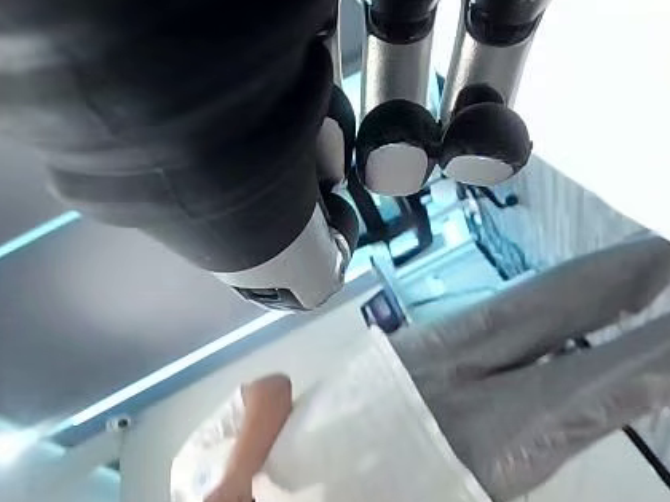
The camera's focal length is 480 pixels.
* **estimated depth of the surface at 457,458:** 85.5 cm.
* **depth at the surface at 461,105:** 12.6 cm.
* **the surface at 461,32 z-depth:** 11.9 cm.
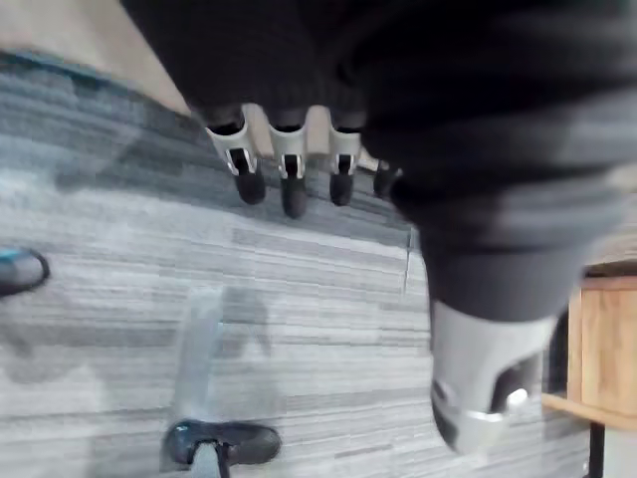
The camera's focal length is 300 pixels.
* **estimated depth of the surface at 23,22:** 18.6 cm.
* **depth at the surface at 79,366:** 43.1 cm.
* **the surface at 158,156 z-depth:** 49.4 cm.
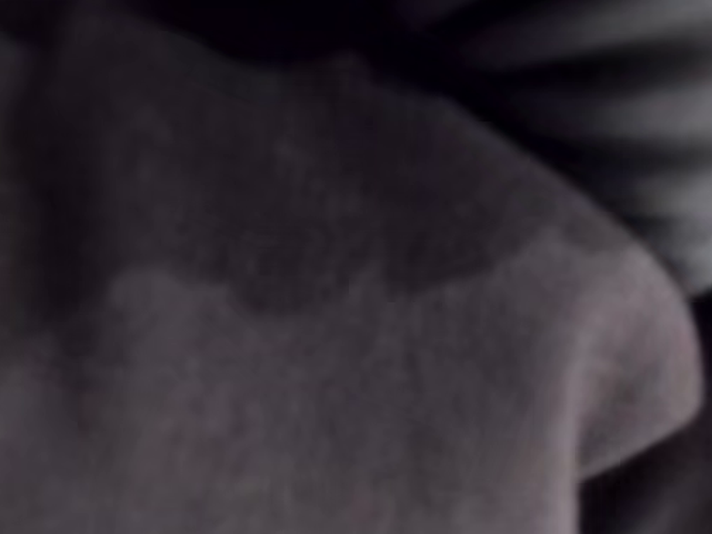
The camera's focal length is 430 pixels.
* **estimated depth of the surface at 31,113:** 6.2 cm.
* **depth at the surface at 184,287:** 5.7 cm.
* **the surface at 157,390 z-depth:** 5.4 cm.
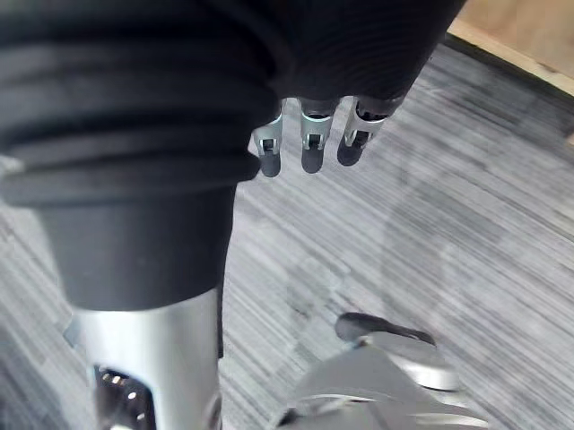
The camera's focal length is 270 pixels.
* **estimated depth of the surface at 389,211:** 57.8 cm.
* **depth at the surface at 109,276:** 5.4 cm.
* **the surface at 366,105 z-depth:** 10.7 cm.
